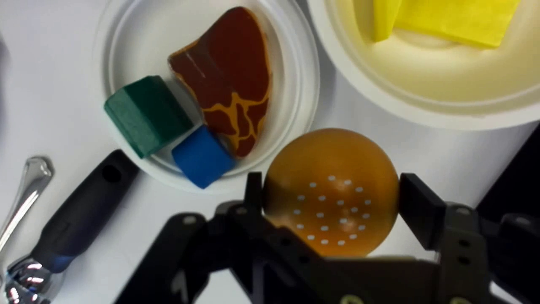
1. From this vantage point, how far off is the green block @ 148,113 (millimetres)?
I'd estimate 184 mm.
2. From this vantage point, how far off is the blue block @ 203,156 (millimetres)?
I'd estimate 199 mm.
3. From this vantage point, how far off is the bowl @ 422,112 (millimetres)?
I'd estimate 172 mm.
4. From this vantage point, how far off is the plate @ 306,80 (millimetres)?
I'd estimate 190 mm.
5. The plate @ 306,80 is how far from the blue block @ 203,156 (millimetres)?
That's roughly 80 mm.
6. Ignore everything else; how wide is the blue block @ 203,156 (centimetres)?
It's about 3.1 cm across.
